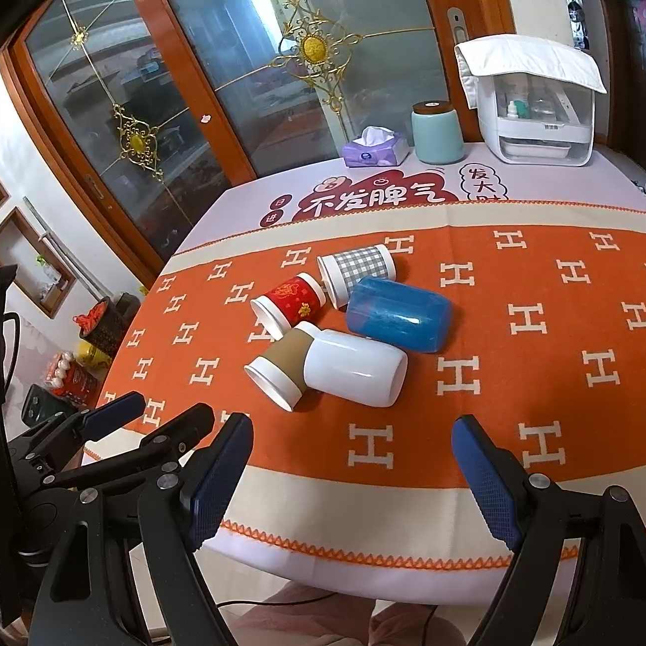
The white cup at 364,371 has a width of 63 mm.
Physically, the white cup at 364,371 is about 100 mm in length.
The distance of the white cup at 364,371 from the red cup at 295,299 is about 141 mm.
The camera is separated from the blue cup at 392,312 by 314 mm.
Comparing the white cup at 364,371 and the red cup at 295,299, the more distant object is the red cup.
